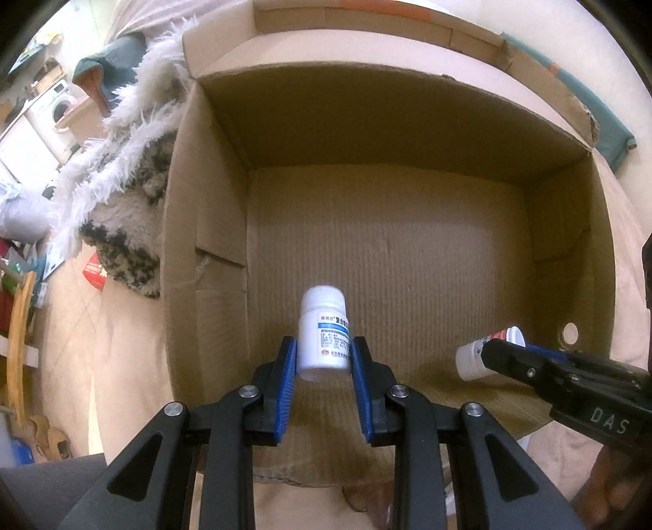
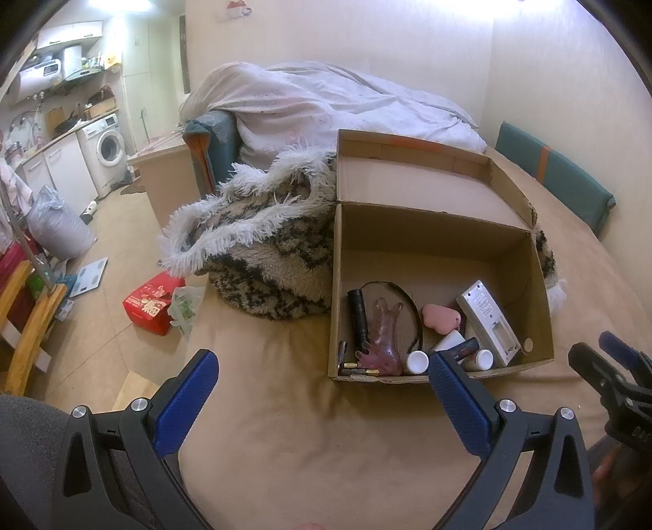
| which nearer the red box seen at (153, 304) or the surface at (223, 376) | The surface at (223, 376) |
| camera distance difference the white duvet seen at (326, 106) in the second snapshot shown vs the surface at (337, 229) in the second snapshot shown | 23.3 centimetres |
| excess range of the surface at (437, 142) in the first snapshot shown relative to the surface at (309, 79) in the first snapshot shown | 5.1 centimetres |
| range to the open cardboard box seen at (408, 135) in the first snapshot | 13.9 centimetres |
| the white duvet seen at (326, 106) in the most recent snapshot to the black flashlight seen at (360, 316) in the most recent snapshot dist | 48.0 centimetres |
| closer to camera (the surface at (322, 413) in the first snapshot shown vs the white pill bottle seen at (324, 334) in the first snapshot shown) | The white pill bottle seen at (324, 334) in the first snapshot shown |
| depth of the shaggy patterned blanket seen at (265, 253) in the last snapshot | 31.5 centimetres |
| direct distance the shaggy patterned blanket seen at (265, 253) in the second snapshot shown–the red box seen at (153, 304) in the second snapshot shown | 73.8 centimetres |
